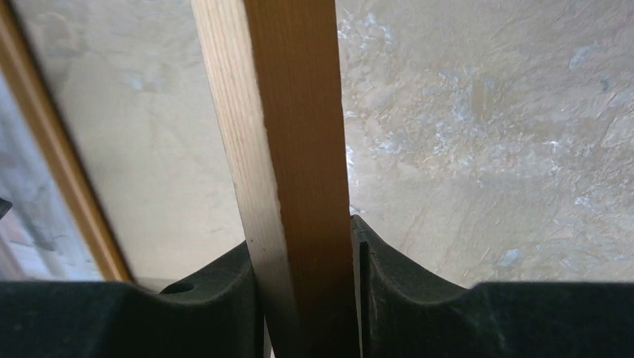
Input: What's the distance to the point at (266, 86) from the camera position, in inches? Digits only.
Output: 2.6
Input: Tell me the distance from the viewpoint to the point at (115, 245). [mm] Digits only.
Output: 360
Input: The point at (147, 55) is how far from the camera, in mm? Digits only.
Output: 240
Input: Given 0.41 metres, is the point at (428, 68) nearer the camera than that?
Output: Yes.
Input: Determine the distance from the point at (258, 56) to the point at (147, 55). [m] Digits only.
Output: 0.215
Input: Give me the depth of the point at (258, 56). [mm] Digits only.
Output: 64
